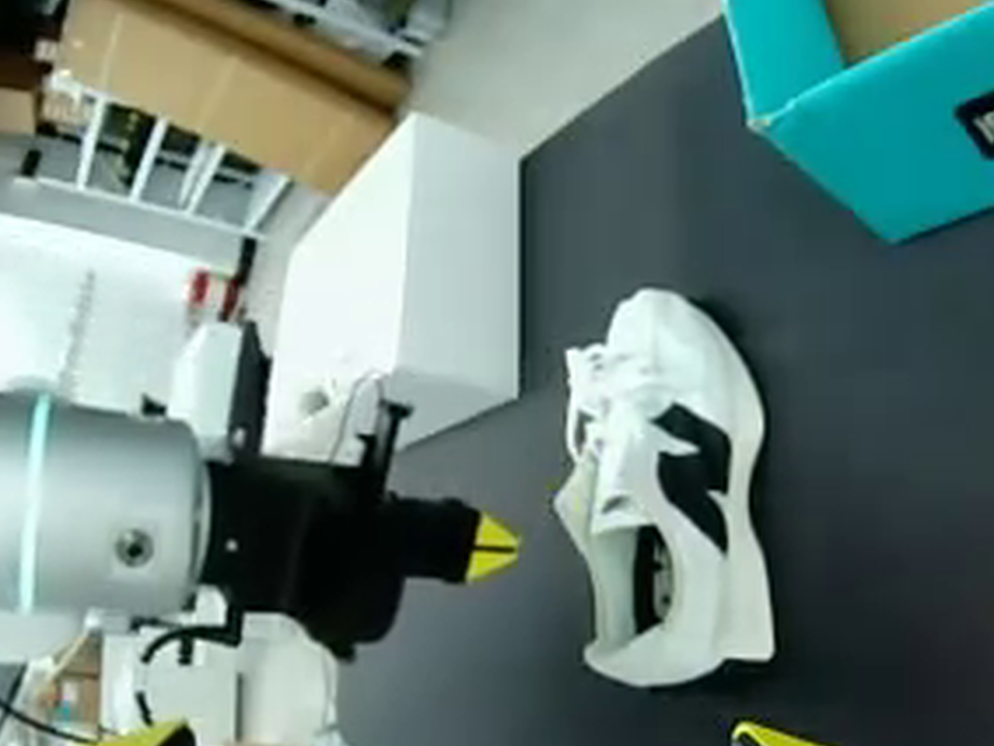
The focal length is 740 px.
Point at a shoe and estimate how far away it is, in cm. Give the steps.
Pixel: (666, 418)
Edge pixels: (561, 493), (746, 484)
Size in pixels = sqrt((746 - 561)**2 + (493 - 484)**2) = 185 px
Real size ~ 12.5 cm
Depth = focal length * real size / size in pixels = 740 * 12.5 / 185 = 50.0 cm
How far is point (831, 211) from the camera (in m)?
0.451
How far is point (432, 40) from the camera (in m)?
3.198
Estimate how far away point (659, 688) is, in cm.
52.2
